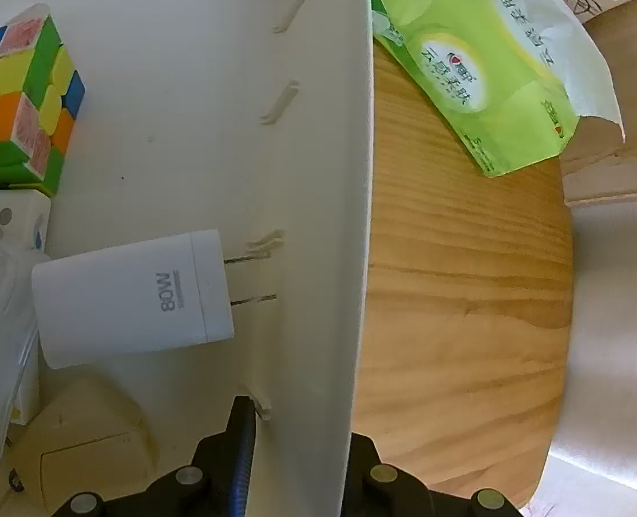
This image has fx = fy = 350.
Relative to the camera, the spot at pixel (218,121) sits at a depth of 146 mm.
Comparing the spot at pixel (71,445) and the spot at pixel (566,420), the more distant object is the spot at pixel (566,420).
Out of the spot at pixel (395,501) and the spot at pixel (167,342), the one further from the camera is the spot at pixel (167,342).
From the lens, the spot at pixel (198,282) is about 89 mm away.
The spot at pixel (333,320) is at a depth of 80 mm.
